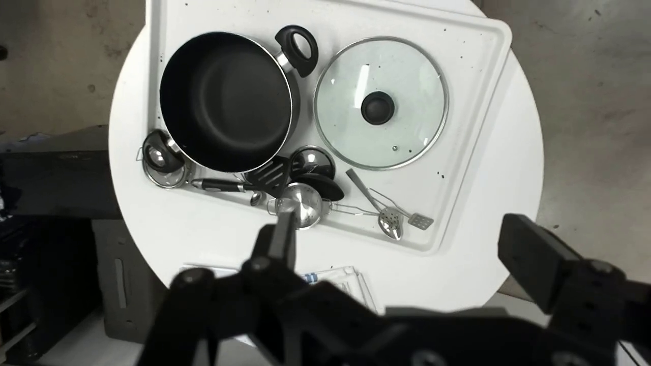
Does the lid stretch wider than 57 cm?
nope
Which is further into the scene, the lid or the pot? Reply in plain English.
Checking the lid against the pot, the farther from the camera turns out to be the pot.
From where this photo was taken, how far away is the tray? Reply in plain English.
The tray is at a depth of 66.6 cm.
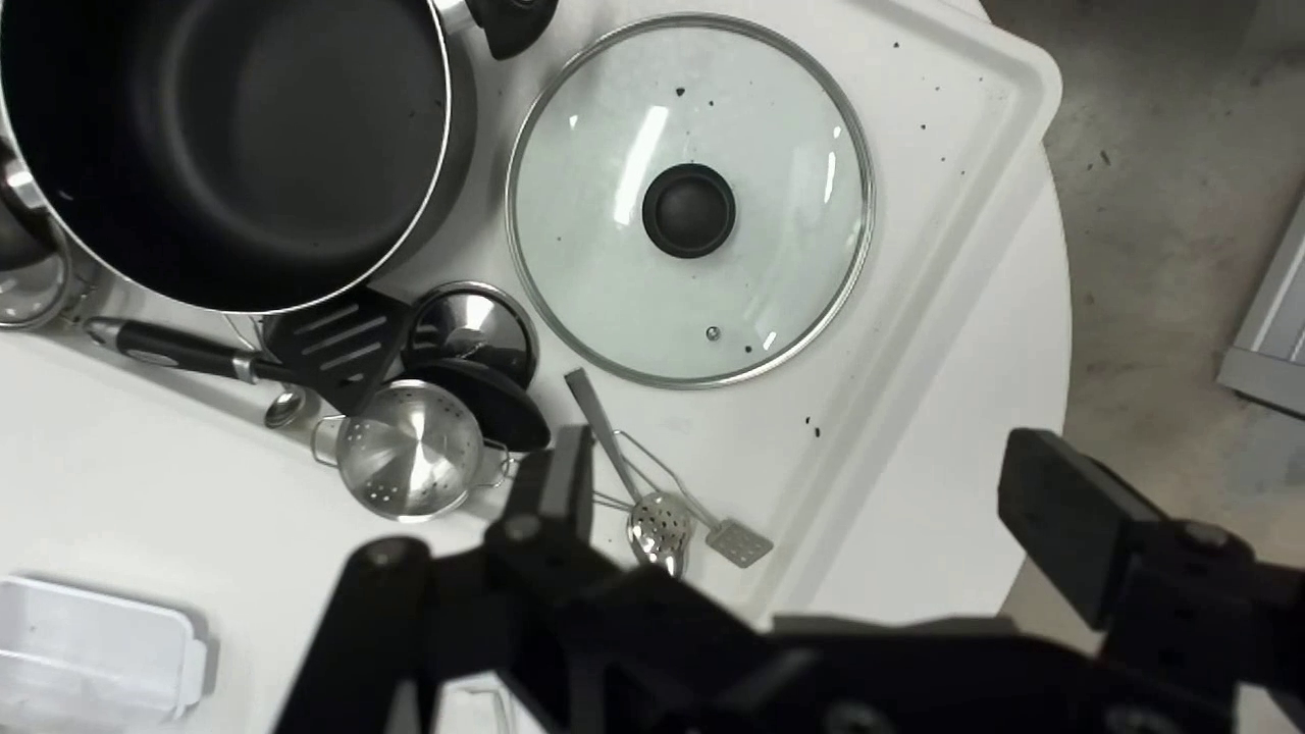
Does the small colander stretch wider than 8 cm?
yep
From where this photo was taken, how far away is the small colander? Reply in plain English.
The small colander is at a depth of 50.3 cm.
